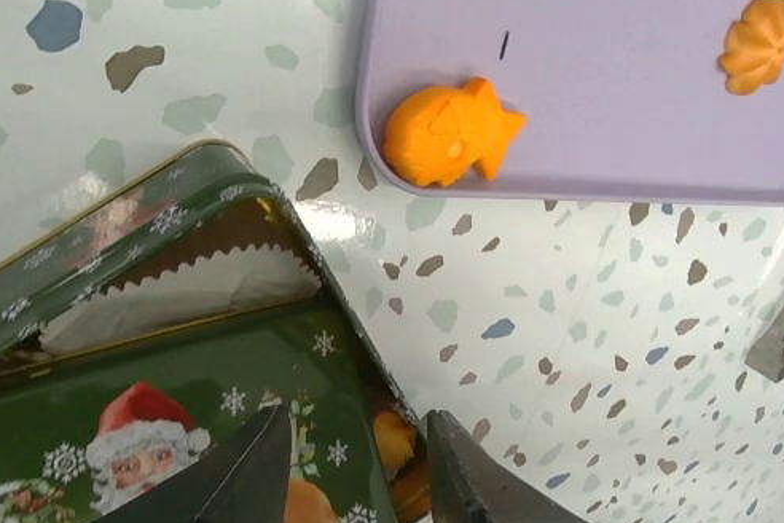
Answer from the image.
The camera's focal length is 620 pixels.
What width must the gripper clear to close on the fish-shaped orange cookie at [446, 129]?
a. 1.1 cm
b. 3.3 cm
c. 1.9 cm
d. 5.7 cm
b.
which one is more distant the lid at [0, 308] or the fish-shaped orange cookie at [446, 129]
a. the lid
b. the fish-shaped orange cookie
b.
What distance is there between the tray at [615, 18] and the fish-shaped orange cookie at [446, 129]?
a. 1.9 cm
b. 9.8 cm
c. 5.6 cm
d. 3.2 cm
b.
